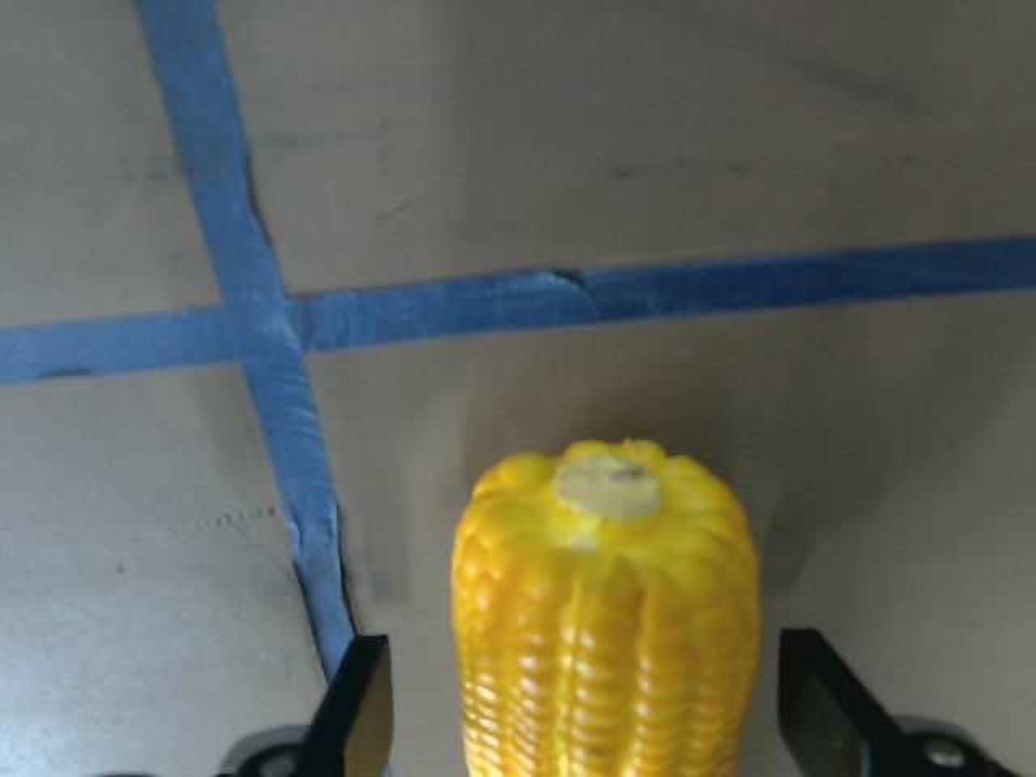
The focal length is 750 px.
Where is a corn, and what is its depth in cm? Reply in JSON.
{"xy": [606, 598], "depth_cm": 10.2}
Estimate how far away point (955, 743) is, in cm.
10.5
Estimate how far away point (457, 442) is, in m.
0.138
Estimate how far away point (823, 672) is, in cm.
12.9
